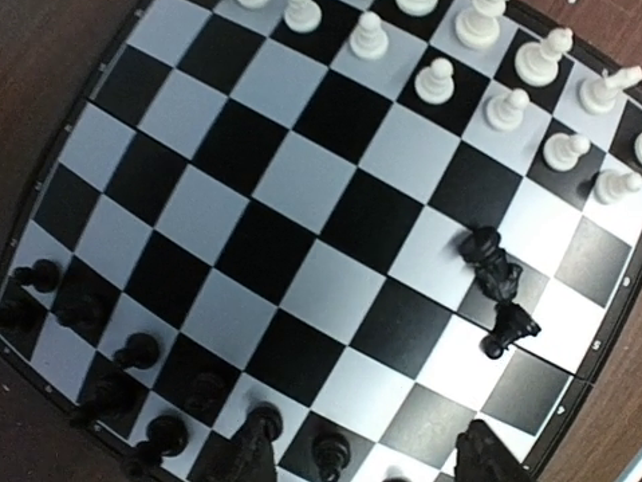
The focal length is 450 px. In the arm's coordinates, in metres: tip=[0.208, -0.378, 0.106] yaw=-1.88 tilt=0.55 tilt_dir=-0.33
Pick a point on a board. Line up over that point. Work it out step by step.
Board: pixel (255, 191)
Spot straight below the gripper: (363, 365)
Gap right in the image ≈ -0.044 m
Gap up in the image ≈ 0.069 m
Image right, in the arm's axes = (cos(yaw), sin(yaw)) = (cos(-1.88), sin(-1.88)) = (-0.304, -0.953)
Image up, in the arm's axes = (-sin(yaw), cos(yaw)) = (0.953, -0.304)
Move = gap right * image right + gap up * image up = -0.044 * (-0.304, -0.953) + 0.069 * (0.953, -0.304) = (0.079, 0.021) m
Goal = tip + move = (0.208, -0.378) + (0.079, 0.021) = (0.287, -0.357) m
Length of the move = sqrt(0.079^2 + 0.021^2) = 0.082 m
Lined up to begin with (within 0.02 m)? 0.082 >= 0.02, so no
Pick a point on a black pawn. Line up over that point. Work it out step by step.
Black pawn: pixel (165, 432)
Spot straight below the gripper: (363, 365)
Gap right in the image ≈ -0.084 m
Gap up in the image ≈ -0.034 m
Image right, in the arm's axes = (cos(yaw), sin(yaw)) = (cos(-1.88), sin(-1.88)) = (-0.304, -0.953)
Image up, in the arm's axes = (-sin(yaw), cos(yaw)) = (0.953, -0.304)
Move = gap right * image right + gap up * image up = -0.084 * (-0.304, -0.953) + (-0.034) * (0.953, -0.304) = (-0.007, 0.090) m
Goal = tip + move = (0.208, -0.378) + (-0.007, 0.090) = (0.201, -0.288) m
Length of the move = sqrt((-0.007)^2 + 0.090^2) = 0.090 m
Lined up to begin with (within 0.02 m)? 0.090 >= 0.02, so no
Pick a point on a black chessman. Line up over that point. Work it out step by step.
Black chessman: pixel (141, 352)
Spot straight below the gripper: (363, 365)
Gap right in the image ≈ -0.093 m
Gap up in the image ≈ 0.001 m
Image right, in the arm's axes = (cos(yaw), sin(yaw)) = (cos(-1.88), sin(-1.88)) = (-0.304, -0.953)
Image up, in the arm's axes = (-sin(yaw), cos(yaw)) = (0.953, -0.304)
Move = gap right * image right + gap up * image up = -0.093 * (-0.304, -0.953) + 0.001 * (0.953, -0.304) = (0.029, 0.088) m
Goal = tip + move = (0.208, -0.378) + (0.029, 0.088) = (0.237, -0.290) m
Length of the move = sqrt(0.029^2 + 0.088^2) = 0.093 m
Lined up to begin with (within 0.02 m)? 0.093 >= 0.02, so no
